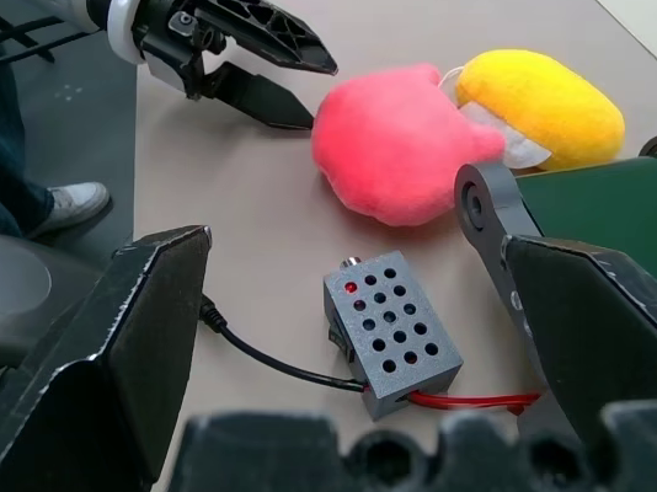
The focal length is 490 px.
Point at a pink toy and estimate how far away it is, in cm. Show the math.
Pixel: (394, 140)
Edge pixels: (340, 198), (445, 96)
Size in the image = sqrt((445 - 340)^2 + (198 - 96)^2) = 146 px
Actual size ≈ 7.8 cm
Depth = focal length * actual size / size in the image = 490 * 7.8 / 146 = 26.2 cm
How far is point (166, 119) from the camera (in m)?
0.329
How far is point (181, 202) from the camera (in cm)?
28.5
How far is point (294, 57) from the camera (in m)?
0.262
